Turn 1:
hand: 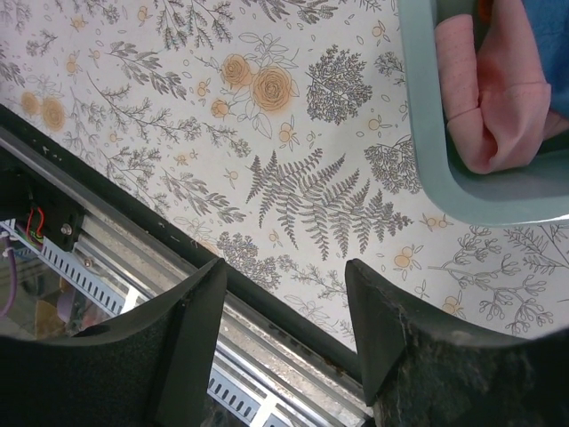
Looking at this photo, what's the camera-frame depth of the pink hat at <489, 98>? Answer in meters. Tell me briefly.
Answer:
Roughly 0.177 meters.
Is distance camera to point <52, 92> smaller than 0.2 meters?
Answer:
Nope.
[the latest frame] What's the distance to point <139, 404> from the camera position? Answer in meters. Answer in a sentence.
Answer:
It's roughly 0.066 meters from the lens.
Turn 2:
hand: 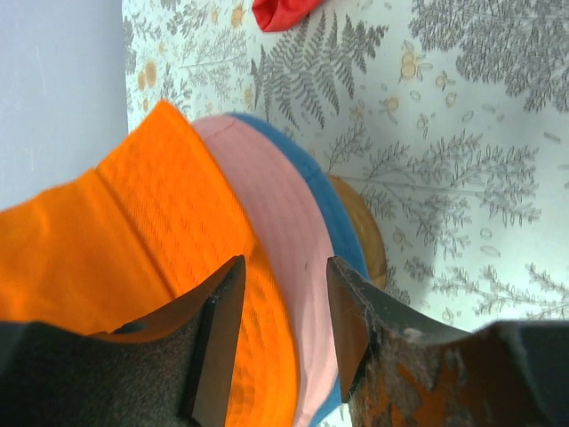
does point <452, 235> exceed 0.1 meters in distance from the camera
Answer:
Yep.
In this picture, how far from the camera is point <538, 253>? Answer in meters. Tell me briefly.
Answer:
0.196 meters from the camera.
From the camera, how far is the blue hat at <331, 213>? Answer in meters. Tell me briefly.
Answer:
0.197 meters.
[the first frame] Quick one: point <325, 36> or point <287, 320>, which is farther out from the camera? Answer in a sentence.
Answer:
I think point <287, 320>.
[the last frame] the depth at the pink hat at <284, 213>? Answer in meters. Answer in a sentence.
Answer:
That's 0.176 meters.
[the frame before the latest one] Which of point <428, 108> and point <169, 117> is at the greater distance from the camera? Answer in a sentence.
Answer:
It would be point <169, 117>.
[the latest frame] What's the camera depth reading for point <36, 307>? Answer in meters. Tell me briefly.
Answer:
Approximately 0.135 meters.
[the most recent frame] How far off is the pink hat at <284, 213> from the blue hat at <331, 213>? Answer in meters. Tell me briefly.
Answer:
Roughly 0.033 meters.
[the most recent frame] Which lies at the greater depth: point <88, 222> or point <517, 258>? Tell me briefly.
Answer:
Probably point <517, 258>.
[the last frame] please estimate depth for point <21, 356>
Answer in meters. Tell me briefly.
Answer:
About 0.032 meters.
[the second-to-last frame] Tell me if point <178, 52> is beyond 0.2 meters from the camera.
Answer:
Yep.
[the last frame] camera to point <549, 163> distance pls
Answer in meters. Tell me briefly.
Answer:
Looks like 0.186 meters.
